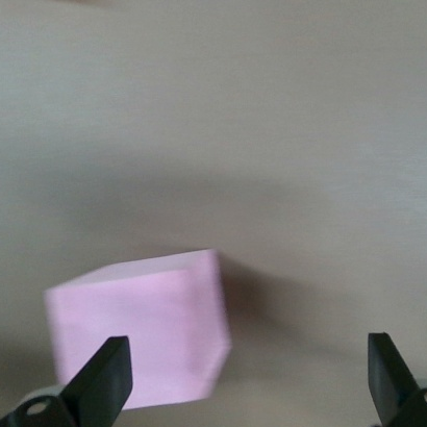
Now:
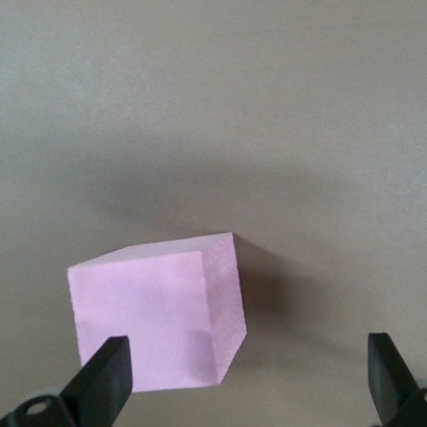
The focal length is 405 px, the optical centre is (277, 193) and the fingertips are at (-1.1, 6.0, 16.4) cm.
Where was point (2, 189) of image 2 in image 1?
out of view
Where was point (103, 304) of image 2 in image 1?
[84, 325]
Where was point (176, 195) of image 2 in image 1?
[156, 213]
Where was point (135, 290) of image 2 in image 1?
[119, 309]
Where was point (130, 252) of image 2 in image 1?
[112, 271]
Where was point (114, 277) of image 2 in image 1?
[95, 297]
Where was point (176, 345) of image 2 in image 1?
[162, 361]
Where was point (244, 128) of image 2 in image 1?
[222, 148]
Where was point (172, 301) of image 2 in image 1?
[157, 319]
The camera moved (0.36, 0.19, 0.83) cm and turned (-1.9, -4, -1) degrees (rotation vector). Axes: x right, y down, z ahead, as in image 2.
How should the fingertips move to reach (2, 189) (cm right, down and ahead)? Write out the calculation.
Match in image 1: out of view, so can't triangulate
Depth ≈ 24.4 cm
Right of the camera ≈ -16.8 cm
Down from the camera ≈ -0.3 cm
From the fingertips = (right, down, depth) − fingertips = (-16.8, -0.3, 24.4) − (-1.1, 6.0, 16.4) = (-15.7, -6.3, 8.0) cm
Between the fingers? no
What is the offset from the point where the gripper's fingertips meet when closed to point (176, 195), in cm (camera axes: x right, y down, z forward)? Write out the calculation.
Match in image 1: (156, 213)
Lens distortion: small
With the camera's turn undone = (156, 213) rotated by (1.9, 4, 1) degrees = (186, 197)
Shift in x = 186 − 176 = 10 px
Pixels from centre = 186 − 277 = -91 px
Depth = (focal length × move right − pixels from centre × move ahead) ÷ shift = (405 × 0.36 − (-91) × 0.83) ÷ 10 = (145.8 − (-75.53)) ÷ 10 = 221.33 ÷ 10 = 22.1 cm
Right of the camera = (x − centre x) × depth ÷ focal length = (176 − 277) × 22.1 ÷ 405 = -5.5 cm
Down from the camera = (y − centre y) × depth ÷ focal length = (195 − 193) × 22.1 ÷ 405 = 0.1 cm
From the fingertips = (right, down, depth) − fingertips = (-5.5, 0.1, 22.1) − (-1.1, 6.0, 16.4) = (-4.4, -5.9, 5.7) cm
Between the fingers? no
